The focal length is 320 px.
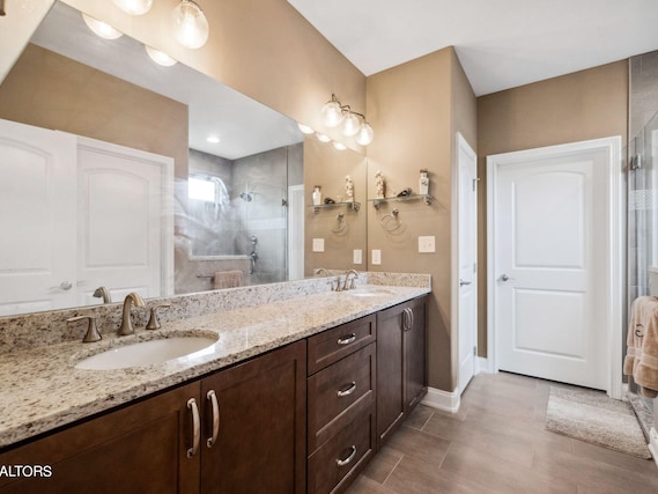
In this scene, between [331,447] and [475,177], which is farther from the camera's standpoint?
[475,177]

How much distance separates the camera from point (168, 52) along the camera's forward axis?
4.33 ft

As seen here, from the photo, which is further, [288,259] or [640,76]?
[640,76]

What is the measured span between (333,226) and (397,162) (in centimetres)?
75

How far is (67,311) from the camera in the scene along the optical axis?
1.01m

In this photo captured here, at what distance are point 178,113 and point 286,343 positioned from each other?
110 centimetres

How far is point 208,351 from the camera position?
941 millimetres

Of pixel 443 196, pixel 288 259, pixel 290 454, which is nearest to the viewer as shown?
pixel 290 454

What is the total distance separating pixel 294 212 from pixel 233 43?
974 millimetres

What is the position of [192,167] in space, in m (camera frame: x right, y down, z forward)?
(-0.63, -0.37, 1.43)

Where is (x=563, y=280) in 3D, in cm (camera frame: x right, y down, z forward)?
(203, 29, 282)

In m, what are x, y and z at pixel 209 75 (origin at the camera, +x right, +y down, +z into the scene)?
(-0.57, -0.82, 1.49)

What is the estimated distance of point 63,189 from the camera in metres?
1.01

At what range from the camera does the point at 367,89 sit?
2803 mm

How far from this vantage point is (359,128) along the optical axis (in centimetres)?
255

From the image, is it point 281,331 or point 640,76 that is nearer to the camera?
point 281,331

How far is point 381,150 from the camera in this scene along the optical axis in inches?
106

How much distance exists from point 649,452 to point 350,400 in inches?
71.0

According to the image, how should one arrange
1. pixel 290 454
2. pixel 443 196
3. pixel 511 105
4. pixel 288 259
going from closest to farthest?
pixel 290 454
pixel 288 259
pixel 443 196
pixel 511 105

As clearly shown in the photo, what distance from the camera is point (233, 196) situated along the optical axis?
1.62 meters

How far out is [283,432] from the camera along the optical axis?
111cm

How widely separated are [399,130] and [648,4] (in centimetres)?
160

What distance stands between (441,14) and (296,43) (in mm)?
949
